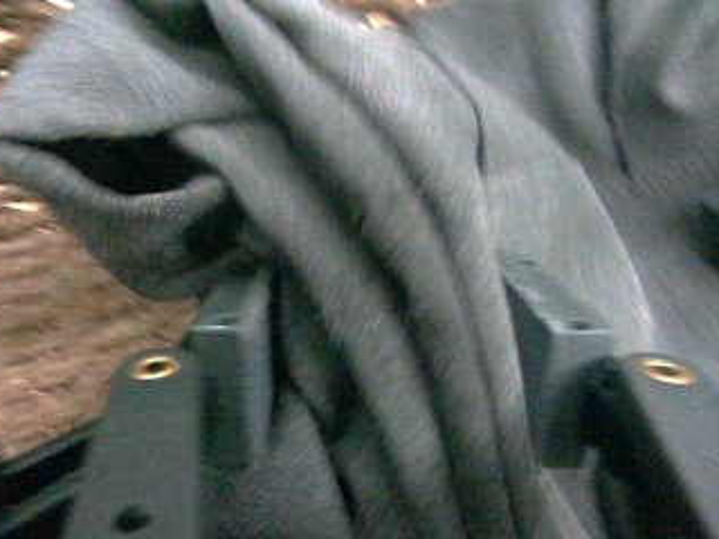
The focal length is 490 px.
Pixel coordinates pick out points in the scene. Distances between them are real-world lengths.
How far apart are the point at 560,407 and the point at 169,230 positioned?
2.94 inches

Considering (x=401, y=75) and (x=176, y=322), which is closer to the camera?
(x=401, y=75)

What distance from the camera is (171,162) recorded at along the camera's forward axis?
8.9cm

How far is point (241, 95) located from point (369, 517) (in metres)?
0.080

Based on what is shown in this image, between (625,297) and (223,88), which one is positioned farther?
(625,297)

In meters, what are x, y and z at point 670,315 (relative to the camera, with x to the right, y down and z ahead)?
(0.083, 0.012, 0.135)

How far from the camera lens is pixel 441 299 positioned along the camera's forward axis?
84 mm

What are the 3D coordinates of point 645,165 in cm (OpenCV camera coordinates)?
(8.3, -3.0, 14.5)

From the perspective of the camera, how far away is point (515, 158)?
0.145 meters

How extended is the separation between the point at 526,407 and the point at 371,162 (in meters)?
0.051

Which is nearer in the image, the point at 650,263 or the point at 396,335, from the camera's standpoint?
the point at 396,335

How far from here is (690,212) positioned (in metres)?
0.140

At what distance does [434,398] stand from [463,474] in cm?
1.4

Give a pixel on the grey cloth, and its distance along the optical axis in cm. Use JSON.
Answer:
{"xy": [398, 169], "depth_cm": 8.6}

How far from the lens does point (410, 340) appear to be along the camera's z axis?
0.088m

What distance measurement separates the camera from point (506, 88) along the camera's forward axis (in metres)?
0.157

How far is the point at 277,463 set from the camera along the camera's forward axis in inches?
3.37

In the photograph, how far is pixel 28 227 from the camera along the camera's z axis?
0.157 m
